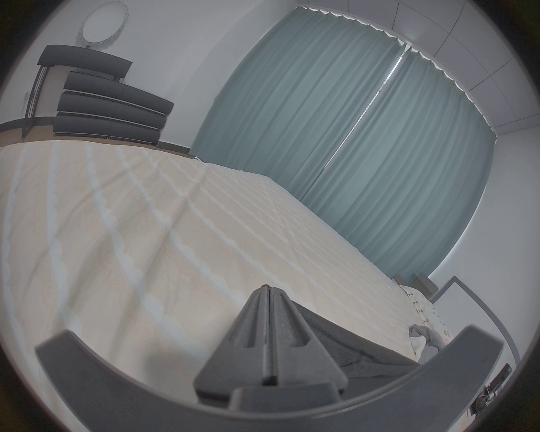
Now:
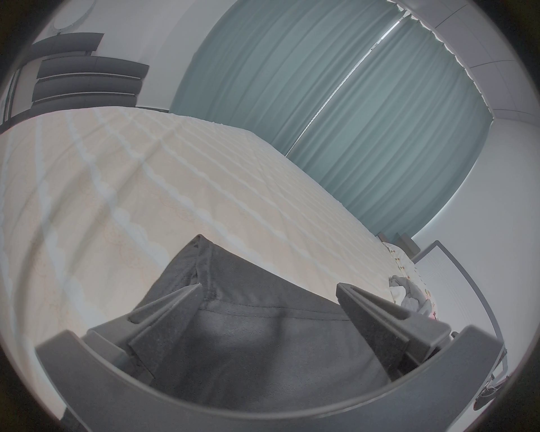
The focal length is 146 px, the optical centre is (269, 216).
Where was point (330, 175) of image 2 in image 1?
[345, 218]
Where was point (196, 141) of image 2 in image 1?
[221, 196]
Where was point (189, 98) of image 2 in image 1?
[209, 139]
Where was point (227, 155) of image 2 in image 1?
[252, 211]
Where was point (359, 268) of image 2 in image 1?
[381, 325]
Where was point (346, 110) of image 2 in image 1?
[359, 154]
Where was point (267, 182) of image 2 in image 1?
[291, 242]
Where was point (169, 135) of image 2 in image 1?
[195, 190]
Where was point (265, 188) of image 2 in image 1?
[291, 249]
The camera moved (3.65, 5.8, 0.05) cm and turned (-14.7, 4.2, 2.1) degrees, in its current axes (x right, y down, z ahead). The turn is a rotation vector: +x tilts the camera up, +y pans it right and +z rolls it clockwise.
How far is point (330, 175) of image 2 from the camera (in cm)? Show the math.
Match in image 1: (345, 218)
Lens distortion: small
Without the rotation = (345, 218) rotated by (14.7, -4.2, -2.1) degrees = (333, 178)
Shift in x = 333 - 330 = 3 px, too small to triangulate
Depth by eye ≈ 128.1 cm
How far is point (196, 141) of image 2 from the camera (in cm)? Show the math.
Match in image 1: (221, 196)
Lens distortion: too large to triangulate
Depth by eye ≈ 32.8 cm
